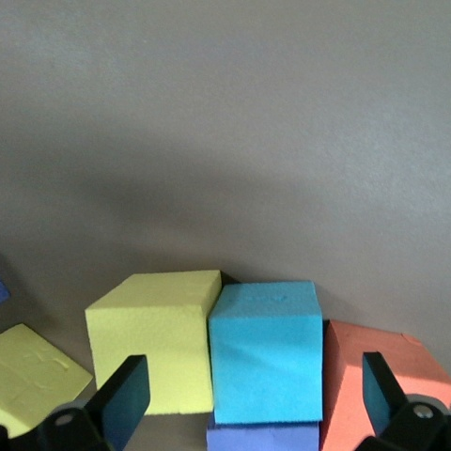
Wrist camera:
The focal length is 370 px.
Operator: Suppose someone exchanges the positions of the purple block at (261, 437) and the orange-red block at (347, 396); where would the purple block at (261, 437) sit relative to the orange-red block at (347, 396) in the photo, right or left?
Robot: Right
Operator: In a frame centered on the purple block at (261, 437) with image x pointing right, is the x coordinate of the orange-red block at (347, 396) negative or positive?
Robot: Positive
